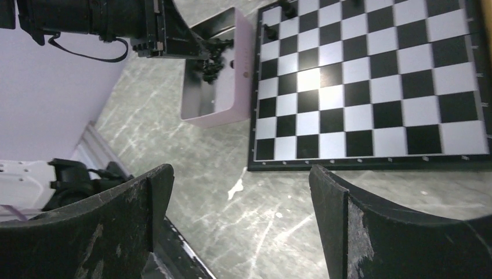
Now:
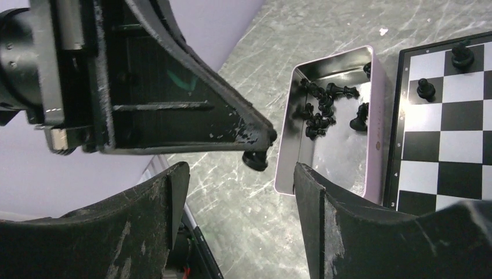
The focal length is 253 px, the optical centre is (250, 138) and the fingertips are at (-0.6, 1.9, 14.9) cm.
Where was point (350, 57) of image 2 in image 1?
[227, 17]
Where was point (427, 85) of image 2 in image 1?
[270, 29]
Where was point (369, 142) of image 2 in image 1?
[236, 70]
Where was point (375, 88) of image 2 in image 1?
[239, 35]
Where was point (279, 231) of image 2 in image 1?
[192, 155]
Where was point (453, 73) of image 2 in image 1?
[284, 19]
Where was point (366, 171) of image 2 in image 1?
[235, 94]
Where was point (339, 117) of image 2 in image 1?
[226, 63]
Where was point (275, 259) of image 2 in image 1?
[190, 174]
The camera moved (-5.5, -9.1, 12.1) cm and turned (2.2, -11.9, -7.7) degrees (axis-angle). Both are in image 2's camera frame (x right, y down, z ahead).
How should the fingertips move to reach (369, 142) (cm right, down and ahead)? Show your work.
Match in image 1: (236, 70)
Lens distortion: small
Corrected for the turn = (236, 70) rotated by (-2.2, 11.9, 7.7) degrees = (297, 82)
Parallax in x = 297 - 369 = -72 px
Pixels from centre = 297 - 250 = 47 px
Depth = (focal length × move right - pixels from centre × move ahead) / parallax = (253 × (-5.5) - 47 × 12.1) / (-72) = (-1391.5 - 568.7) / (-72) = -1960.2 / (-72) = 27.2 cm
Right of the camera = (x - centre x) × depth / focal length = (369 - 250) × 27.2 / 253 = 12.8 cm
Down from the camera = (y - centre y) × depth / focal length = (142 - 138) × 27.2 / 253 = 0.4 cm
Offset = (right, down, depth) - fingertips = (12.8, 0.4, 27.2) - (-0.6, 1.9, 14.9) = (13.4, -1.5, 12.3) cm
Between the fingers? no
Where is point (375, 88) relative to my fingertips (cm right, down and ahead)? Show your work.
Match in image 1: (239, 35)
Lens distortion: small
Corrected for the turn = (239, 35) rotated by (-2.2, 11.9, 7.7) degrees = (305, 47)
Parallax in x = 305 - 375 = -70 px
Pixels from centre = 305 - 250 = 55 px
Depth = (focal length × move right - pixels from centre × move ahead) / parallax = (253 × (-5.5) - 55 × 12.1) / (-70) = (-1391.5 - 665.5) / (-70) = -2057 / (-70) = 29.4 cm
Right of the camera = (x - centre x) × depth / focal length = (375 - 250) × 29.4 / 253 = 14.5 cm
Down from the camera = (y - centre y) × depth / focal length = (88 - 138) × 29.4 / 253 = -5.8 cm
Offset = (right, down, depth) - fingertips = (14.5, -5.8, 29.4) - (-0.6, 1.9, 14.9) = (15.1, -7.7, 14.5) cm
Between the fingers? no
